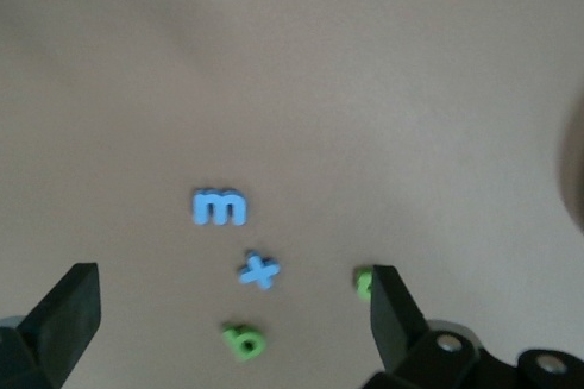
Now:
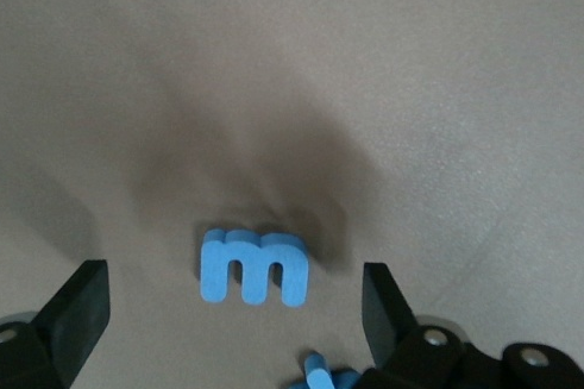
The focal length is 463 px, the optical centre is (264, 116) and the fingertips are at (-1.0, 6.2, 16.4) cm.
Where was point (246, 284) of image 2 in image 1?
[215, 215]
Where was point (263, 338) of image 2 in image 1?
[224, 244]
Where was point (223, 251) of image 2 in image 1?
[204, 199]
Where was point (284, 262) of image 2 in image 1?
[234, 203]
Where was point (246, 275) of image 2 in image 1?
[215, 210]
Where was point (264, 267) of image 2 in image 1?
[224, 206]
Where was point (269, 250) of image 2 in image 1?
[226, 198]
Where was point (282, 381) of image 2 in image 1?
[236, 266]
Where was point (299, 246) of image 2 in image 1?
[241, 196]
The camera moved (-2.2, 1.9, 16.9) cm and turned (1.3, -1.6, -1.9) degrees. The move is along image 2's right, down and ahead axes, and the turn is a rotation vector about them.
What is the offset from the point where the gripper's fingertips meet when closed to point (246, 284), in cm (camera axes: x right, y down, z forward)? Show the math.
In image 1: (215, 215)
Lens distortion: small
With the camera's turn undone = (215, 215) rotated by (-1.3, 1.6, 1.9) degrees = (224, 224)
Parallax in y = 224 − 284 = -60 px
Pixels from centre = 224 − 116 = 108 px
Depth = (focal length × move down − pixels from centre × move ahead) ÷ parallax = (463 × 1.9 − 108 × 16.9) ÷ (-60) = (879.7 − 1825.2) ÷ (-60) = -945.5 ÷ (-60) = 15.8 cm
Right of the camera = (x − centre x) × depth ÷ focal length = (246 − 264) × 15.8 ÷ 463 = -0.6 cm
Down from the camera = (y − centre y) × depth ÷ focal length = (284 − 116) × 15.8 ÷ 463 = 5.7 cm
From the fingertips = (right, down, depth) − fingertips = (-0.6, 5.7, 15.8) − (-1.0, 6.2, 16.4) = (0.4, -0.5, -0.6) cm
Between the fingers? yes
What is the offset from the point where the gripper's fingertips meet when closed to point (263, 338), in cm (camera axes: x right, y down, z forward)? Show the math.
In image 1: (224, 244)
Lens distortion: small
With the camera's turn undone = (224, 244) rotated by (-1.3, 1.6, 1.9) degrees = (232, 254)
Parallax in y = 254 − 338 = -84 px
Pixels from centre = 254 − 116 = 138 px
Depth = (focal length × move down − pixels from centre × move ahead) ÷ parallax = (463 × 1.9 − 138 × 16.9) ÷ (-84) = (879.7 − 2332.2) ÷ (-84) = -1452.5 ÷ (-84) = 17.3 cm
Right of the camera = (x − centre x) × depth ÷ focal length = (263 − 264) × 17.3 ÷ 463 = 0.0 cm
Down from the camera = (y − centre y) × depth ÷ focal length = (338 − 116) × 17.3 ÷ 463 = 8.3 cm
From the fingertips = (right, down, depth) − fingertips = (0.0, 8.3, 17.3) − (-1.0, 6.2, 16.4) = (1.0, 2.1, 0.9) cm
Between the fingers? no
